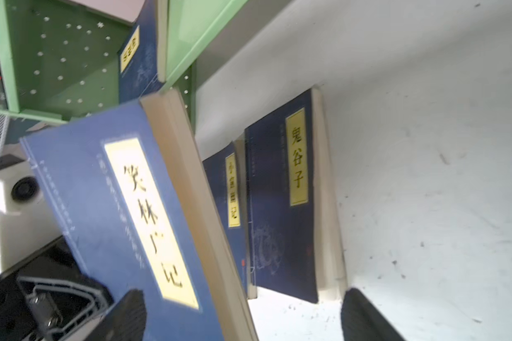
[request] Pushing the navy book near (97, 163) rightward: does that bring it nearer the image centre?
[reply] yes
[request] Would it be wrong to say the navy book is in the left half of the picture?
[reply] no
